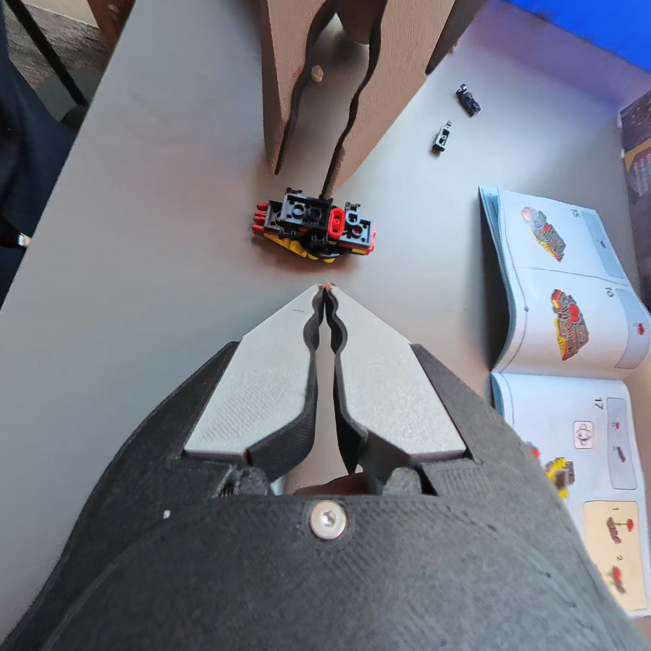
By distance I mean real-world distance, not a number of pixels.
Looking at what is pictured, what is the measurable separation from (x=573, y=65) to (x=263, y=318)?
343 mm

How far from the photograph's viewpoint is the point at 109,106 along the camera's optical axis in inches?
6.05

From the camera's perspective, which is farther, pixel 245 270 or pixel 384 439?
pixel 245 270

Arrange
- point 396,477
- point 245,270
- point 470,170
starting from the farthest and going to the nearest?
point 470,170 → point 245,270 → point 396,477

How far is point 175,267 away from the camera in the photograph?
149mm

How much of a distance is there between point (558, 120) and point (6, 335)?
380 mm

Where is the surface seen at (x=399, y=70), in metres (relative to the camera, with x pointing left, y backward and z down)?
(-0.030, -0.118, -0.105)

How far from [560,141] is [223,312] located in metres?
0.285

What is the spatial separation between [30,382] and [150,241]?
7.9 cm

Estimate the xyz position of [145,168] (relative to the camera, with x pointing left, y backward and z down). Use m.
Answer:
(0.095, -0.153, -0.083)

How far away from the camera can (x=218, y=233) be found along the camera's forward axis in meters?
0.157

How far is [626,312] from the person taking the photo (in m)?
0.185

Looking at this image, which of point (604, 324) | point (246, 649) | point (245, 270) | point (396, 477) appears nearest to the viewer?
point (246, 649)

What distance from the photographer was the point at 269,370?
3.37 inches

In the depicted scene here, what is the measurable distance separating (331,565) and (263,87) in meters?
0.163

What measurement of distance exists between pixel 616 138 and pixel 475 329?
0.751 ft

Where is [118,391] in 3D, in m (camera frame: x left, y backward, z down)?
(0.094, -0.135, 0.029)

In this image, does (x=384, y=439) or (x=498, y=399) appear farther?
(x=498, y=399)

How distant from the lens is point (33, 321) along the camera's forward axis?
131 millimetres

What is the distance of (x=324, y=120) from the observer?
18.3 cm

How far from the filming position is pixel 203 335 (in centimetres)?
14.7

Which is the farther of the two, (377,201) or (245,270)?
(377,201)

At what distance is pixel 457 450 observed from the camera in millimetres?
66
